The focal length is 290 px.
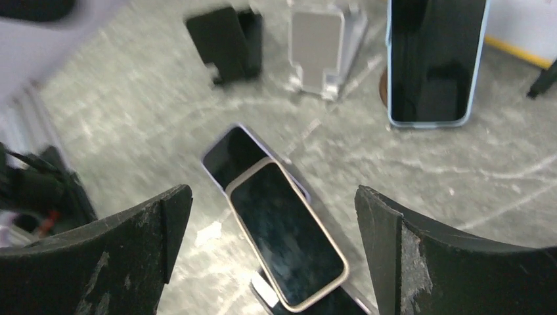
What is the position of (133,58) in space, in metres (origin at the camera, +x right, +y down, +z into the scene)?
(-0.272, -0.176, 0.511)

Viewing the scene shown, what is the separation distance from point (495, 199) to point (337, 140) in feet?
0.54

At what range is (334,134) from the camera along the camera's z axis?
341 millimetres

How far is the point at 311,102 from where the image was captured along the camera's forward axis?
36.6 centimetres

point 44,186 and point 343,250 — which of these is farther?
point 44,186

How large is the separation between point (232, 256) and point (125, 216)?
254 mm

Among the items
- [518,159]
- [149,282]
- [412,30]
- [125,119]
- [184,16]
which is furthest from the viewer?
[184,16]

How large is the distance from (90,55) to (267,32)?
0.38 meters

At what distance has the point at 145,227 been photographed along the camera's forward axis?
4.01 inches

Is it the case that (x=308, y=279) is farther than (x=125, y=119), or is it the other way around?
(x=125, y=119)

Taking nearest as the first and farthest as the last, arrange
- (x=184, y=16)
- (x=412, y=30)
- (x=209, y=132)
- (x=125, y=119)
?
(x=412, y=30), (x=209, y=132), (x=125, y=119), (x=184, y=16)

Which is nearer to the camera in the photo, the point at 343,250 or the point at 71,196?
the point at 343,250

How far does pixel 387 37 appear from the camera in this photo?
25.7 centimetres

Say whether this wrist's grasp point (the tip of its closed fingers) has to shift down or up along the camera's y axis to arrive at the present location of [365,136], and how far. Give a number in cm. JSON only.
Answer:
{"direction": "up", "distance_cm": 4.1}

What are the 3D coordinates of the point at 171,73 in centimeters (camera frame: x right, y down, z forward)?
(-18.3, -13.6, 46.5)

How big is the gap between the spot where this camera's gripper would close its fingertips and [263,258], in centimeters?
17.5

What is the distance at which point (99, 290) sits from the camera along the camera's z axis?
0.08m

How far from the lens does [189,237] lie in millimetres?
358

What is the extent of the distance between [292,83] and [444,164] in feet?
0.65

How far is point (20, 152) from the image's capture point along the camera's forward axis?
1.705 ft

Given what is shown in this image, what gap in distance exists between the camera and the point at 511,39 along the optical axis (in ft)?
0.92

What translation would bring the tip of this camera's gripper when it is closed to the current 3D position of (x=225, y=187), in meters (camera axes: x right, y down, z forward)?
(-0.065, 0.019, 0.200)

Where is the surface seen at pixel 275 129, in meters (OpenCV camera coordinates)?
(-0.010, -0.034, 0.369)

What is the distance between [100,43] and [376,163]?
576mm

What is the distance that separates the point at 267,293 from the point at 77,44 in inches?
24.48

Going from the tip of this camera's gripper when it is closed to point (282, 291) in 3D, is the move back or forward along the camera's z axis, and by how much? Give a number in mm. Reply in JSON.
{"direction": "forward", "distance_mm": 137}

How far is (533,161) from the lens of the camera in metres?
0.27
